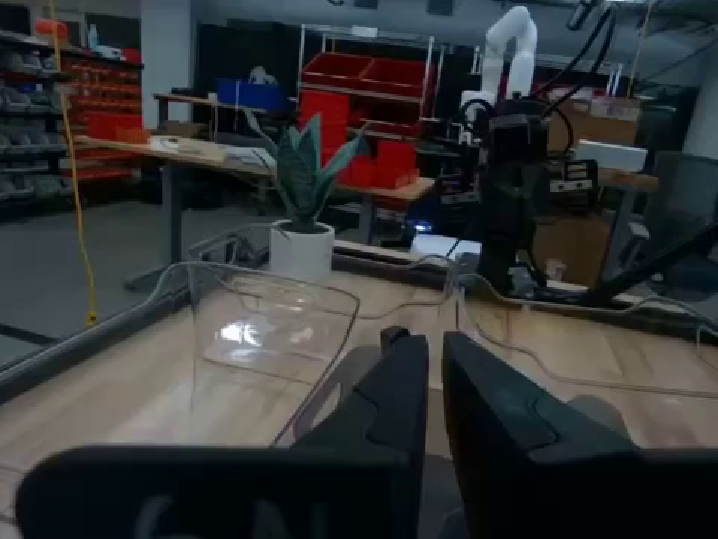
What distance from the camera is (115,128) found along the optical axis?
2.597m

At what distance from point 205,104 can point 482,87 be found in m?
2.686

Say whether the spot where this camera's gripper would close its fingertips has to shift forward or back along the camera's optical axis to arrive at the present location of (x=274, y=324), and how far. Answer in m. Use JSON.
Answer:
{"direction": "forward", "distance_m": 0.433}

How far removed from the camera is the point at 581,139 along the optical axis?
2.130 m

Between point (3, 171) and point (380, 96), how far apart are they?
2796 mm

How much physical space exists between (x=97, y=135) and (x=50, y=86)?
1725 mm

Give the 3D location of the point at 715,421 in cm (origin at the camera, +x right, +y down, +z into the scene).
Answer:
(37.0, 15.8, 46.8)

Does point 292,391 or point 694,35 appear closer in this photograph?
point 292,391

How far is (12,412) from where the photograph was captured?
1.199ft

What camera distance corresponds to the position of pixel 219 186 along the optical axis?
4.091m

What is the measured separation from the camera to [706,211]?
243.9cm

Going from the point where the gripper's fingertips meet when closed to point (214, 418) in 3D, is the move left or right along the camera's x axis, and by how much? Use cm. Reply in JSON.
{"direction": "left", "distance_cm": 12.9}

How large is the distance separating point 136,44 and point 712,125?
16.315 ft

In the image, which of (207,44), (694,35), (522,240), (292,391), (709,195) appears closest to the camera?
(292,391)

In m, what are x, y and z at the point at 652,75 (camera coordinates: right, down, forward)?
(2.464, -1.627, 3.856)

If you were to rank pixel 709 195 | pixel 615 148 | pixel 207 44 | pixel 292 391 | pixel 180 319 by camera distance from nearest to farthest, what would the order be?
pixel 292 391, pixel 180 319, pixel 615 148, pixel 709 195, pixel 207 44

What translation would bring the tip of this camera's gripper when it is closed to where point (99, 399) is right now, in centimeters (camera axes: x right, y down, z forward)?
(-21.9, 8.0, 28.1)

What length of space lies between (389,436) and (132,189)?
473.2 cm

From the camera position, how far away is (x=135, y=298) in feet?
8.659

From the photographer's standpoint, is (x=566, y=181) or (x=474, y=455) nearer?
(x=474, y=455)

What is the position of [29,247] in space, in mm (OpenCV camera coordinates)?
(-2094, -137, 3244)

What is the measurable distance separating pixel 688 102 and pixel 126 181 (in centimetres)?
481.2

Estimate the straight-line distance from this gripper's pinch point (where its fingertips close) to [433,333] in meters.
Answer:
0.504

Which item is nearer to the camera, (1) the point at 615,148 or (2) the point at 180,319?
(2) the point at 180,319

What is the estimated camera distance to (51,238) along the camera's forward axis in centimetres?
344.0

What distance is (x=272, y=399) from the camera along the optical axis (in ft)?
1.348

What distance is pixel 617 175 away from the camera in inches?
76.12
